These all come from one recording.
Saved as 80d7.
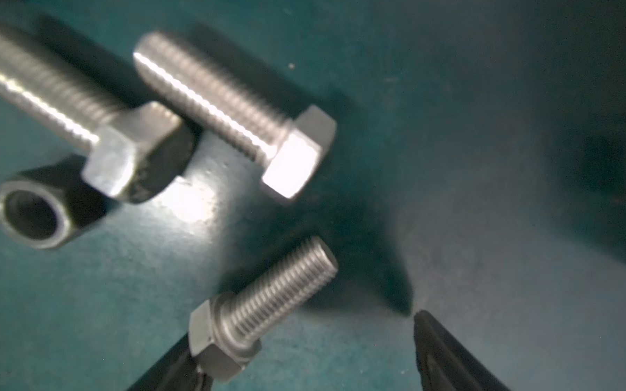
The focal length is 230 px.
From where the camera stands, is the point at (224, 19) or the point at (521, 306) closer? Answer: point at (224, 19)
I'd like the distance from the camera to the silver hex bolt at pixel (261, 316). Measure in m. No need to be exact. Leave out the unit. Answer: 0.08
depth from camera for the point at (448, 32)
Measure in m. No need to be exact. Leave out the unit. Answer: 0.07
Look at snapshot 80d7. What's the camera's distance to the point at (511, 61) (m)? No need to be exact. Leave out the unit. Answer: 0.07
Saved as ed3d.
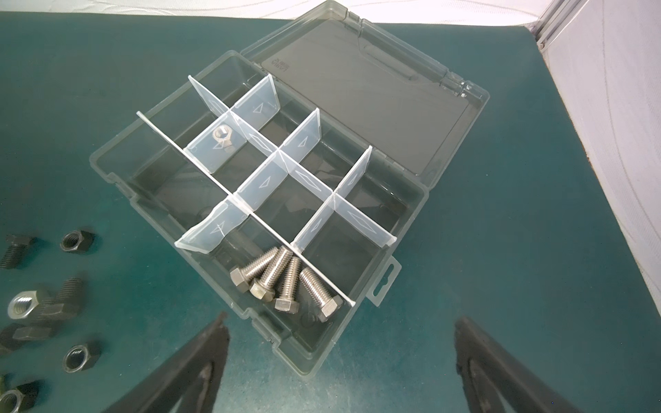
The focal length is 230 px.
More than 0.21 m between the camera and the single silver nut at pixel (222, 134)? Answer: Yes
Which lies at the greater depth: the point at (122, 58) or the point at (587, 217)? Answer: point at (122, 58)
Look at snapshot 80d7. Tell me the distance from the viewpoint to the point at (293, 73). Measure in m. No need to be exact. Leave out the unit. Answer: 0.07
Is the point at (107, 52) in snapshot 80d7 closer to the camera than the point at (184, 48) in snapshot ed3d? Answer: Yes
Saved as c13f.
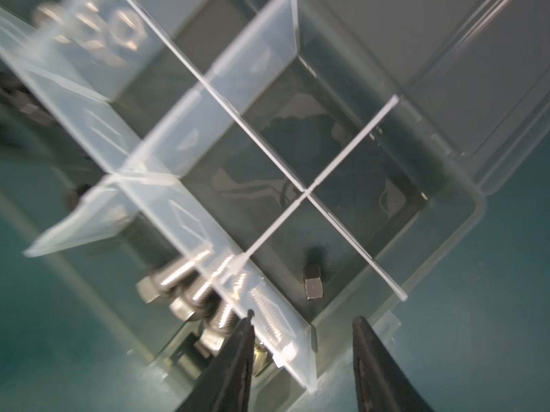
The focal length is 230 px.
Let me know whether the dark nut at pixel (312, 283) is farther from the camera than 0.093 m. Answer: Yes
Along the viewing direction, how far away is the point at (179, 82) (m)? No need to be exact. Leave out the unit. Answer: 0.18
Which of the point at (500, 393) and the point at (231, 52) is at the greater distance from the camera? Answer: point at (500, 393)
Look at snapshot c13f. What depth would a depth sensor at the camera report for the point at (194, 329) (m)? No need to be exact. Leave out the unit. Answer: 0.17
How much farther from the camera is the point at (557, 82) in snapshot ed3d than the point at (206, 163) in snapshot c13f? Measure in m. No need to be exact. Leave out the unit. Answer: 0.23
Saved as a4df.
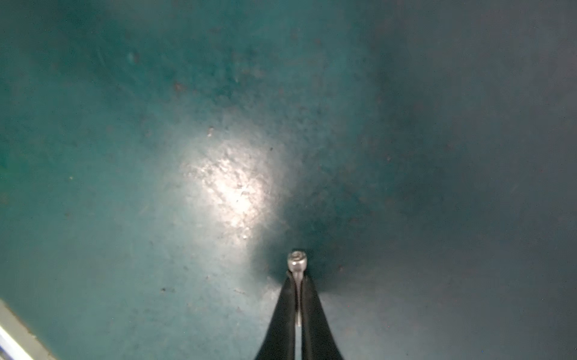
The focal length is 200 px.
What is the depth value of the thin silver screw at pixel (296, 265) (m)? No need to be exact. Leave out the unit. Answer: 0.09
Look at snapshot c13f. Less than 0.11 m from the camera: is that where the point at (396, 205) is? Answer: No
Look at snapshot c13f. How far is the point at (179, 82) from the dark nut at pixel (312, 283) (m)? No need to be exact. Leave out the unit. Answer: 0.17
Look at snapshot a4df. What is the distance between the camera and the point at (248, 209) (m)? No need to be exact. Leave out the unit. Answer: 0.09
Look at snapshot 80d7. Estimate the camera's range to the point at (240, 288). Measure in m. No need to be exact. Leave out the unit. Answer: 0.09
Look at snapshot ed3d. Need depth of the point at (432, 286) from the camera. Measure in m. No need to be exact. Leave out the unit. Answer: 0.26
